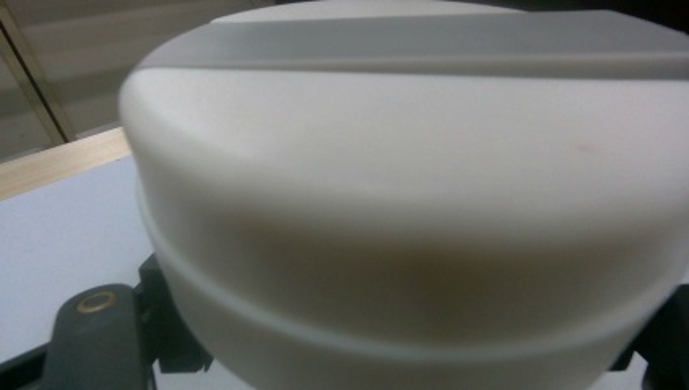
the depth at the spot at 12,207? In m, please. Tell me briefly.
Depth: 0.203 metres.
Could you estimate how far the spot at 7,194 is from the camera? In m, please. Tell me briefly.
About 0.248 metres.
the spot at 98,116 vs the spot at 26,215, which is further away
Tell me briefly.
Farther: the spot at 98,116
So how far away from us is the spot at 59,30 in this picture? In m, please. Tell me briefly.
I'd estimate 1.025 metres.
How do the spot at 121,36 and the spot at 60,221 compare, which is closer to the camera? Tell me briefly.
The spot at 60,221 is nearer.
Kindly provide the distance between the spot at 12,207 and the spot at 59,30. In m, please. Tell me briefly.
Straight line: 1.153 metres.
Could you tell me how far apart the spot at 60,221 and the spot at 26,215 really are? In m, please. Tell me briefly.
Just about 0.023 metres.
Please estimate how far the spot at 98,116 lies from the spot at 121,36. In m, please. Tell me briefly.
Roughly 0.276 metres in a straight line.
